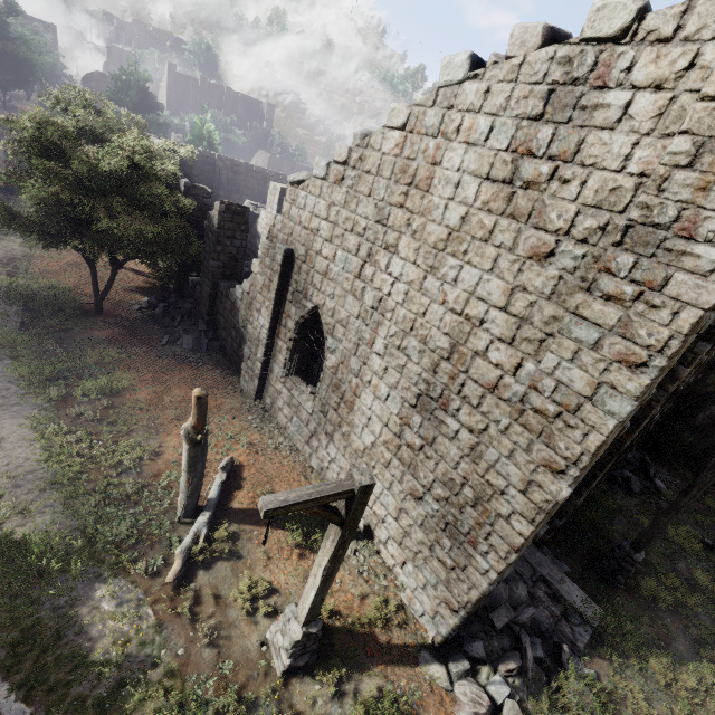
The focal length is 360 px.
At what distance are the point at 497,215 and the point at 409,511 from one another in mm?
6626

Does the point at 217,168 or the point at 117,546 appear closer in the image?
the point at 117,546

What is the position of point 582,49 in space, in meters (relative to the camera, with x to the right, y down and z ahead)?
(3.18, -4.35, 5.05)

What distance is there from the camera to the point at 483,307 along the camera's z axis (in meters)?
6.65

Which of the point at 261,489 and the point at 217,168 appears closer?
the point at 261,489

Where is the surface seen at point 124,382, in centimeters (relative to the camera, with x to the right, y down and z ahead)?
(-820, 88, 1259)

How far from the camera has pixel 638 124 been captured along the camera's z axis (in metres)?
4.68

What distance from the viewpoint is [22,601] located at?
6.53 metres

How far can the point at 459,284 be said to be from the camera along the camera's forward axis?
6.97 meters

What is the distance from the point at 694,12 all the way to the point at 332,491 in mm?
7171

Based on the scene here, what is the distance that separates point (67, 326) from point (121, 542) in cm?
1069

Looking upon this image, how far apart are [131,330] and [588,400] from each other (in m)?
17.0

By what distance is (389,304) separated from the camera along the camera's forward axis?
8438 millimetres

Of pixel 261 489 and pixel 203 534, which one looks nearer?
pixel 203 534

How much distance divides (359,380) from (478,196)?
5114 mm

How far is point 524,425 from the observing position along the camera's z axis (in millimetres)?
5969

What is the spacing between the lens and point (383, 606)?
8.09 meters

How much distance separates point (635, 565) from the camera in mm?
10664

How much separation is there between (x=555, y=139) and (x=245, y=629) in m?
10.3

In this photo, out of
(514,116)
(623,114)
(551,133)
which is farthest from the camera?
(514,116)

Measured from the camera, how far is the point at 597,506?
14.3 meters

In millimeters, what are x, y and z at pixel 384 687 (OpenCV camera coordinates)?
(511, 6161, 6672)

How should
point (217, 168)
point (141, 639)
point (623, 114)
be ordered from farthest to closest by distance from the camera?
point (217, 168) > point (141, 639) > point (623, 114)
